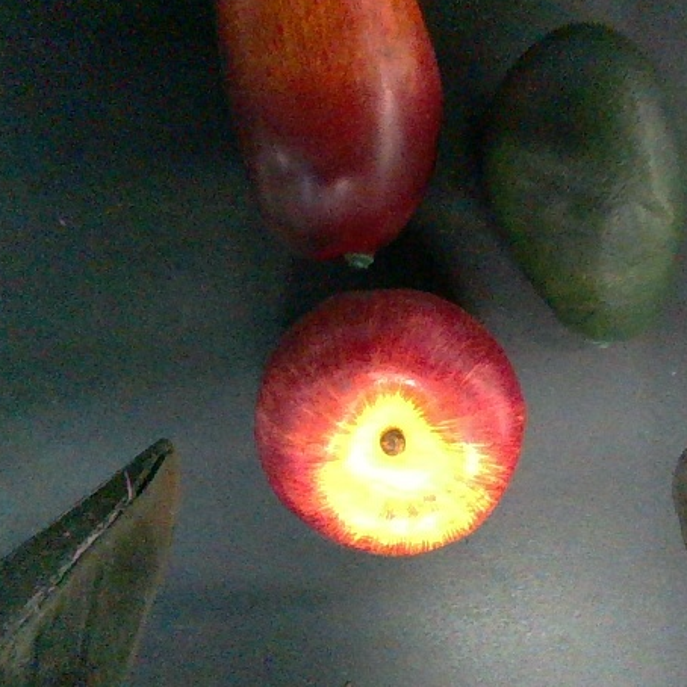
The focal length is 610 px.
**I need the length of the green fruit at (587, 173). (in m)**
Probably 0.094 m.

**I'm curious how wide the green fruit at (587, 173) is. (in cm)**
Best guess: 5.2 cm.

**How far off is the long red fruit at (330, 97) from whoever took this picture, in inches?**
Approximately 6.2 in.

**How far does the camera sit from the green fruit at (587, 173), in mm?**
Somewhere near 163 mm.

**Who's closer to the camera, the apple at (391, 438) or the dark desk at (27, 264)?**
The apple, by the look of it.

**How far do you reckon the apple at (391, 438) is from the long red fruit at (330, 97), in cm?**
Somewhere around 9.0 cm.

